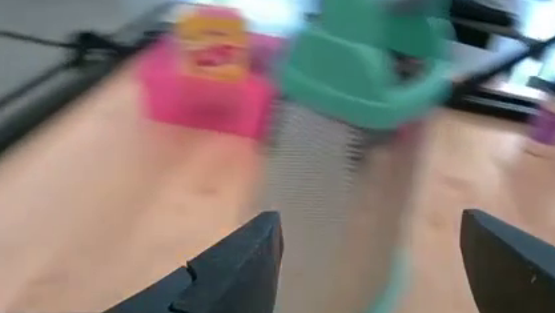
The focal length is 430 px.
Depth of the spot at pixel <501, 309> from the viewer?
8.1 cm
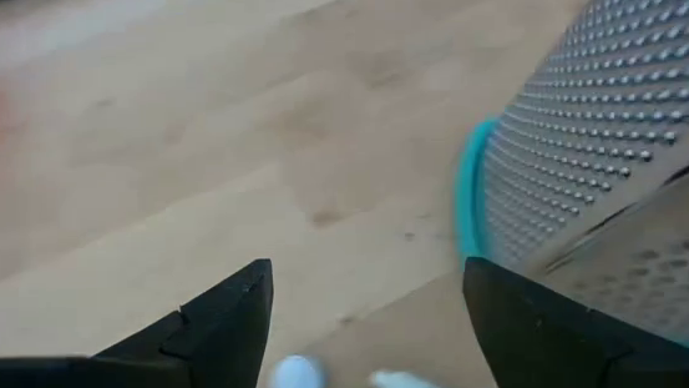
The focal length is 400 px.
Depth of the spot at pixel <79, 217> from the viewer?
20.2 cm
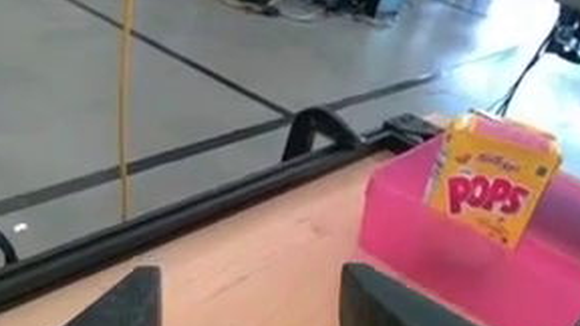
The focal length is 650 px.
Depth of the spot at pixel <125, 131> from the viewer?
245.3 cm
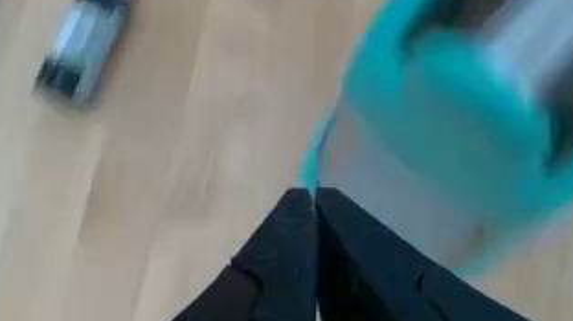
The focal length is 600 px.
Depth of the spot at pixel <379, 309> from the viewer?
6.9 cm
